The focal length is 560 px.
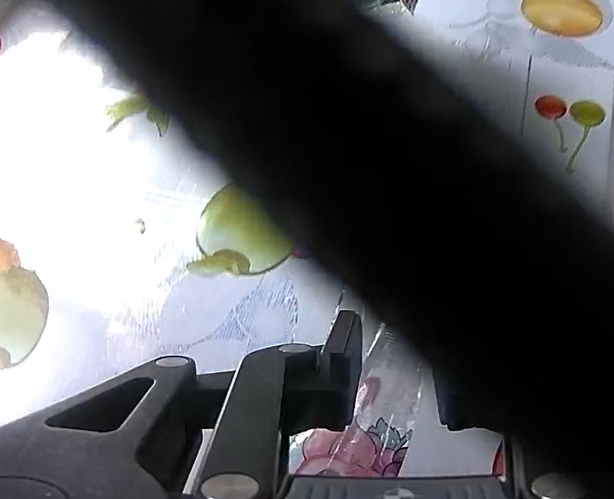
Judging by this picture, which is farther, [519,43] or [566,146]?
[519,43]

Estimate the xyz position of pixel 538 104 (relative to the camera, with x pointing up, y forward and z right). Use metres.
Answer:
(0.076, 0.269, 0.121)

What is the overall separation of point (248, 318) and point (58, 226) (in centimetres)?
12.9

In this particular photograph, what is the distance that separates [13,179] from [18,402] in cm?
14.4

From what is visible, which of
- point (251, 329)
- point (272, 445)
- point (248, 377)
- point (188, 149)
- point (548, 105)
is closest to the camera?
point (272, 445)

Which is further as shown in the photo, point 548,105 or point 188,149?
point 188,149

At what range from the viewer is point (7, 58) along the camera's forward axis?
38.3 centimetres

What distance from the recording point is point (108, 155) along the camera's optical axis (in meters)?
0.307

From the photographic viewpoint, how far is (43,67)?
0.367 m

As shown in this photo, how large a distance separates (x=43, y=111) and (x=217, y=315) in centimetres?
20.8

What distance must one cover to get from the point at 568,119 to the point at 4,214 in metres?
0.323

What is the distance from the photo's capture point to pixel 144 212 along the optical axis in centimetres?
28.1

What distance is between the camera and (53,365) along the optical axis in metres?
0.243

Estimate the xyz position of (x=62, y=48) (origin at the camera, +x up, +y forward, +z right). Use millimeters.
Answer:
(144, 376, -191)

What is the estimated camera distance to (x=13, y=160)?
322 mm

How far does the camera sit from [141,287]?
258mm

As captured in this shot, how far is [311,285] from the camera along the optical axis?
24.2 centimetres
